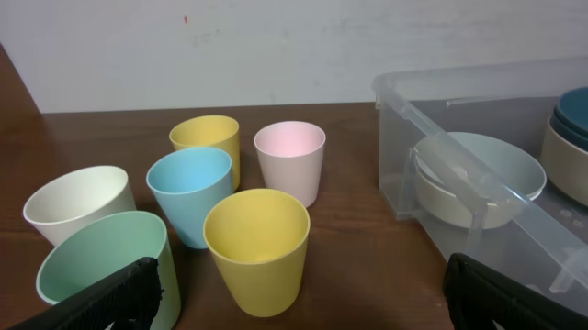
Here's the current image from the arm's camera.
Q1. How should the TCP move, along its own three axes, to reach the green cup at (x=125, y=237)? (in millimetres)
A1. It's 133mm left, 81mm down and 113mm forward.

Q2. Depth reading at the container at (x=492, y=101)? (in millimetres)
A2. The depth is 346mm.

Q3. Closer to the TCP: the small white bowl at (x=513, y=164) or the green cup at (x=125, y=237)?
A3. The green cup sits closer.

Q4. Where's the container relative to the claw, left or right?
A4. Easy: right.

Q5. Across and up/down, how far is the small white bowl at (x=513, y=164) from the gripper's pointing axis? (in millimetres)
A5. The gripper should go 222mm right and 60mm down.

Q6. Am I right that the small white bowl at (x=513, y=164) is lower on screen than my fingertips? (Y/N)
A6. N.

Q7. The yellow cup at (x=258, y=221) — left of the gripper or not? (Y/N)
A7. Y

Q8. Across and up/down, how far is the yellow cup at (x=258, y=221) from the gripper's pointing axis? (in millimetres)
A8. Move 31mm left and 81mm down.

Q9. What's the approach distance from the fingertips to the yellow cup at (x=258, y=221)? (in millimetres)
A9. It's 135mm.

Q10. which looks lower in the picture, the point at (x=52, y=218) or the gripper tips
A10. In the picture, the gripper tips appear lower than the point at (x=52, y=218).

